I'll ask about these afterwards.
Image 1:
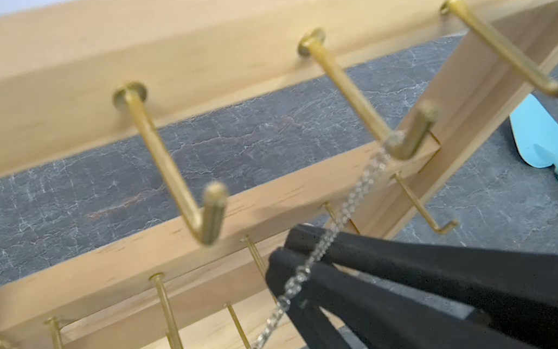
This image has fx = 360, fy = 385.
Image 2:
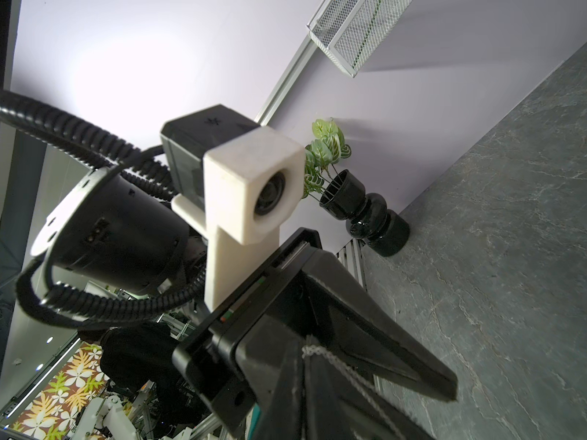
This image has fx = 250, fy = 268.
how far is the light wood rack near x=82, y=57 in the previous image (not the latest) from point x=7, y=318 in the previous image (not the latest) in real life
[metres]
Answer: 0.105 m
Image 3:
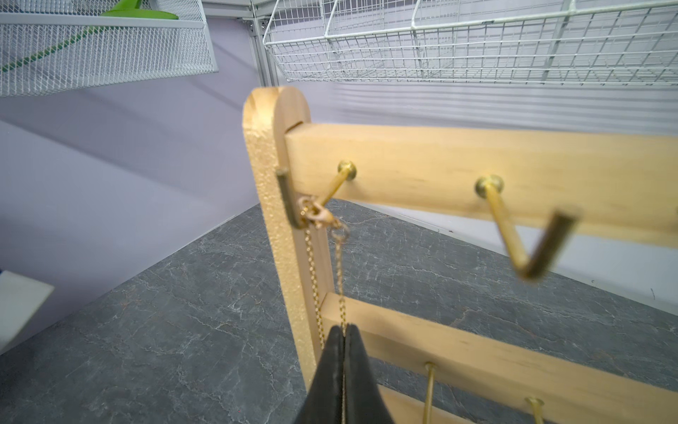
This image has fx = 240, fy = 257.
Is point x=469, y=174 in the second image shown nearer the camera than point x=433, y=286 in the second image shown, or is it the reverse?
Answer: point x=433, y=286 in the second image shown
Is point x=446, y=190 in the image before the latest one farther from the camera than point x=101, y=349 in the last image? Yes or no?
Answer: yes
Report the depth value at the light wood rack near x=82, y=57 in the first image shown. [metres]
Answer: 0.055 m
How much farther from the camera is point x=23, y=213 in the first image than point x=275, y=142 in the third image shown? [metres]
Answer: 0.229 m
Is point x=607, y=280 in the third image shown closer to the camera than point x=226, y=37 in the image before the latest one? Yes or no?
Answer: yes
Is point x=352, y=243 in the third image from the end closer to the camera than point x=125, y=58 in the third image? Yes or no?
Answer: yes
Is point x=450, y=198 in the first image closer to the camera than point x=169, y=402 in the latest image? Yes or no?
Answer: no
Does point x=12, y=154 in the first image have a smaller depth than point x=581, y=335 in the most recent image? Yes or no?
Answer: yes
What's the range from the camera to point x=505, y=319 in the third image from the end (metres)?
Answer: 0.100 m
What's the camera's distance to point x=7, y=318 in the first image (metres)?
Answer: 0.109 m
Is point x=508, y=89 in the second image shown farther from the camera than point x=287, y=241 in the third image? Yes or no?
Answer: yes
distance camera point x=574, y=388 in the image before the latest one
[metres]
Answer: 0.211 m
